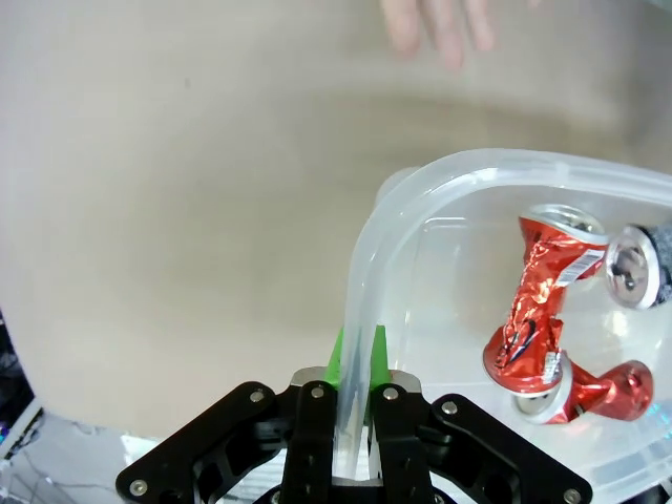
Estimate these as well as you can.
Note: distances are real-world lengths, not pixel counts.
dist point (x=345, y=90) to point (x=257, y=203) = 12.5 centimetres
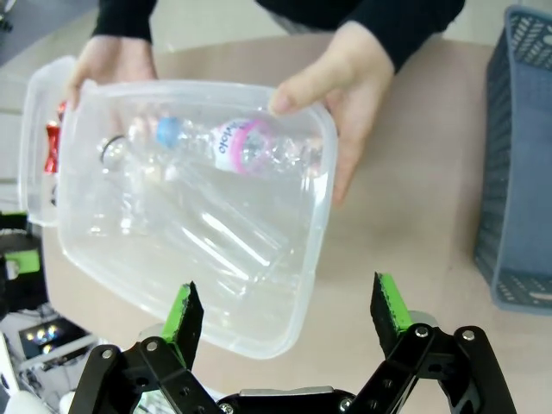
dist point (x=417, y=331) to the dark blue-grey lattice basket at pixel (x=523, y=155) = 36.3 centimetres
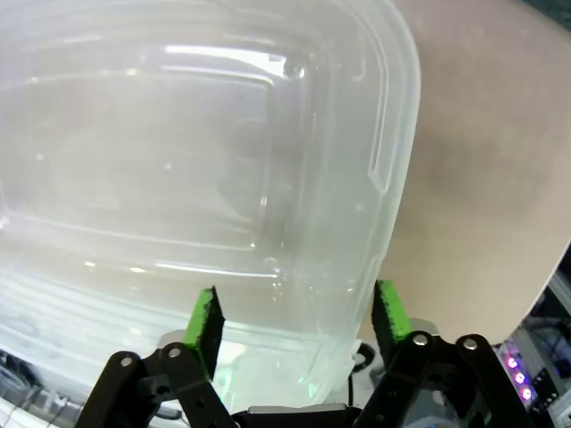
dist point (x=540, y=254) to point (x=285, y=276) = 21.3 centimetres
